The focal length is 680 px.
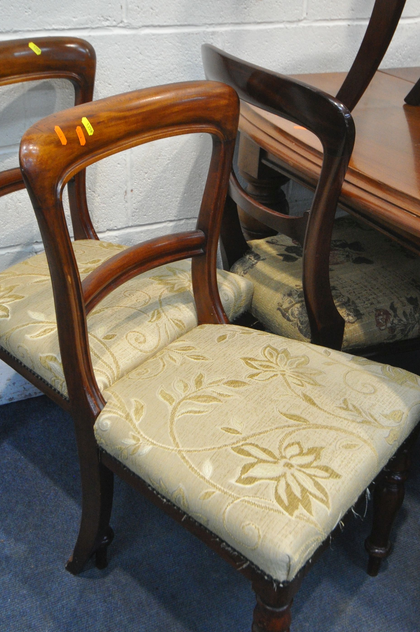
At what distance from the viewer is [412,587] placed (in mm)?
1241

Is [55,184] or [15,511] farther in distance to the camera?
[15,511]

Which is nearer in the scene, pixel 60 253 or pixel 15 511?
pixel 60 253

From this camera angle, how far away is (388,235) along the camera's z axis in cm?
109

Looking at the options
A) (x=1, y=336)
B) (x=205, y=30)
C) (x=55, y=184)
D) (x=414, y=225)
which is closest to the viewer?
(x=55, y=184)

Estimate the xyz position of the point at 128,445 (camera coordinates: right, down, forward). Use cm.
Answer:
(-11, 18, 93)

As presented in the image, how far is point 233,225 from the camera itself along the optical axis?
1.37 m

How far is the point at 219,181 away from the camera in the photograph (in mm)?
1058

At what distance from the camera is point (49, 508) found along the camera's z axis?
1364 mm

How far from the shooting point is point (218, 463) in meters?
0.87

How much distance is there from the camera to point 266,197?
1415 millimetres

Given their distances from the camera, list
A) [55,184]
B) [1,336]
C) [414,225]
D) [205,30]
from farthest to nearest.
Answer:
[205,30] → [1,336] → [414,225] → [55,184]

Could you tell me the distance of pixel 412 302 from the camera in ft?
4.19

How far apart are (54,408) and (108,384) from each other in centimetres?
66

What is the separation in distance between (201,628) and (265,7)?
1.30m

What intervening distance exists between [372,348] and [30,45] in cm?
83

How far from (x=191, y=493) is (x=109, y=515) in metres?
0.34

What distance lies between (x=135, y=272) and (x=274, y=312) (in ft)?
1.15

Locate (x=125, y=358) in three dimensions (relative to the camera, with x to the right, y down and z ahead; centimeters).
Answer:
(-14, 7, 108)

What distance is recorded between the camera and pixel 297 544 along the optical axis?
79cm

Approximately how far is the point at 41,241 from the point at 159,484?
2.48 ft

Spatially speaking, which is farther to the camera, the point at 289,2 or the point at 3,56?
the point at 289,2

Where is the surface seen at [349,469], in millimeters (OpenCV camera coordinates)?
(179, 198, 870)
